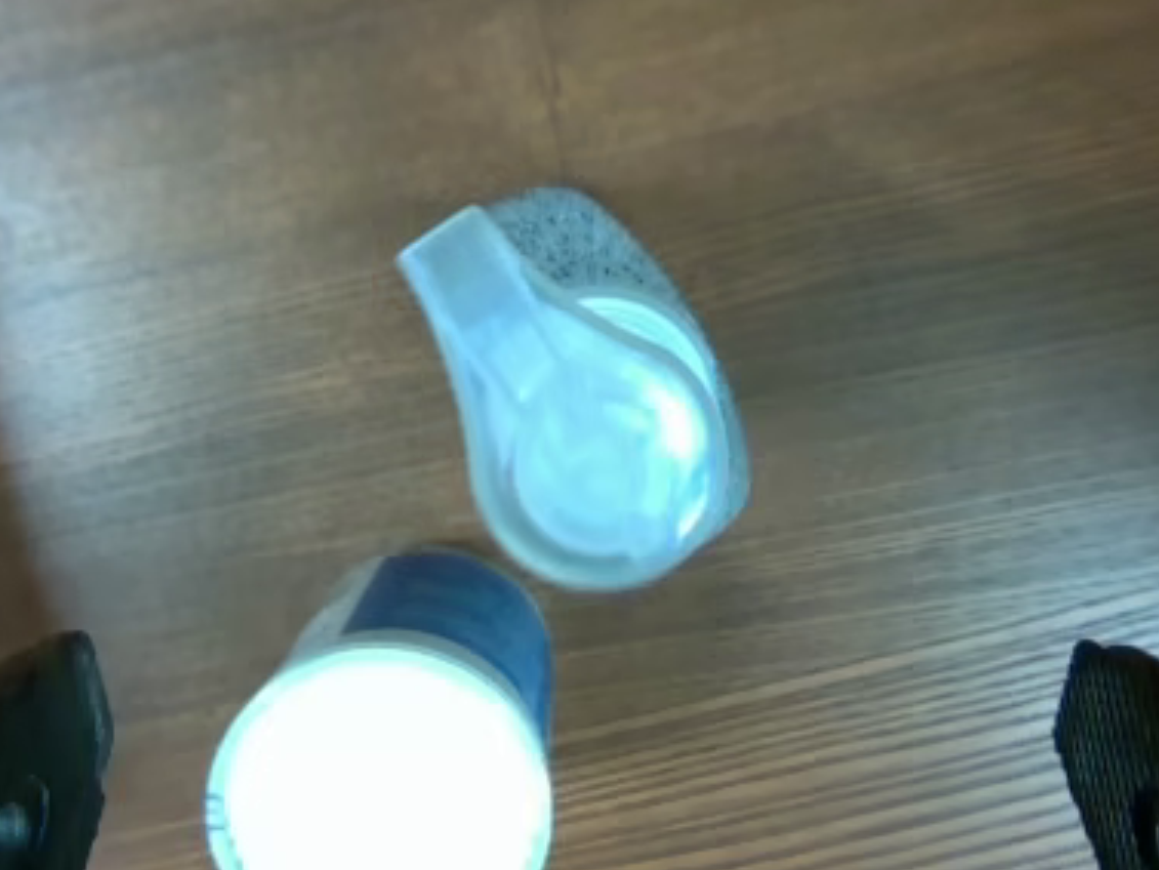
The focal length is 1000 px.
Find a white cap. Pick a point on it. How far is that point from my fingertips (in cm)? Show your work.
Where the fingertips would meet: at (606, 685), depth ≈ 9.5 cm
White cap: at (382, 770), depth ≈ 23.0 cm
Ahead = object depth - fingertip depth = 23.0 - 9.5 = 13.5 cm
Right of the fingertips ≈ -5.2 cm
Down from the fingertips ≈ 7.0 cm
Distance = √(ahead² + right² + down²) = √(13.5² + (-5.2)² + 7.0²) = 16.1 cm
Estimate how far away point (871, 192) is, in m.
0.300
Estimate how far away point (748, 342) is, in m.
0.304
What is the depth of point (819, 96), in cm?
29.6
